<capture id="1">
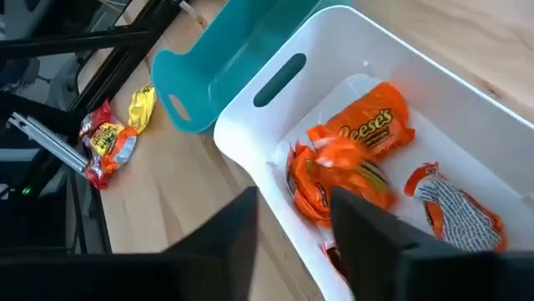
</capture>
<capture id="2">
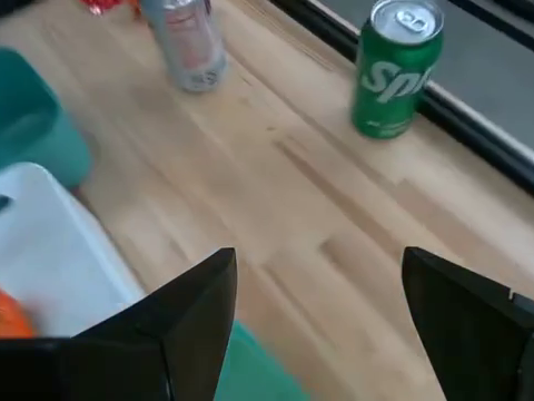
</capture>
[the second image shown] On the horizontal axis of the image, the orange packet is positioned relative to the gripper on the left.
